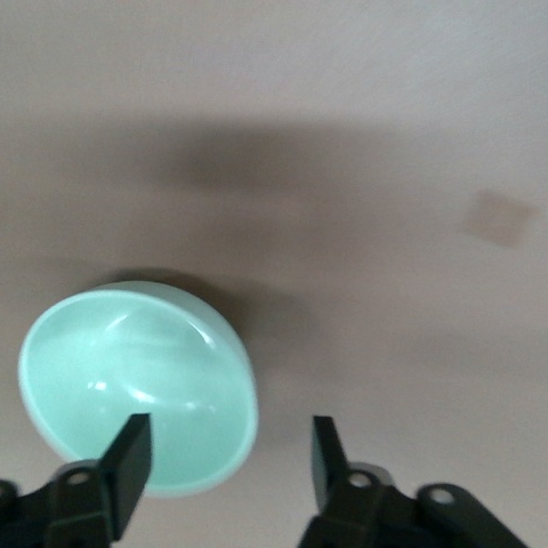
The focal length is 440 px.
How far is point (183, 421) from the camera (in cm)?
28.1
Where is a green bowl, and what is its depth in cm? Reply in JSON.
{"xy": [121, 348], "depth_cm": 27.8}
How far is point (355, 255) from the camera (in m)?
0.242
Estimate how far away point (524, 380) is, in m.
0.256
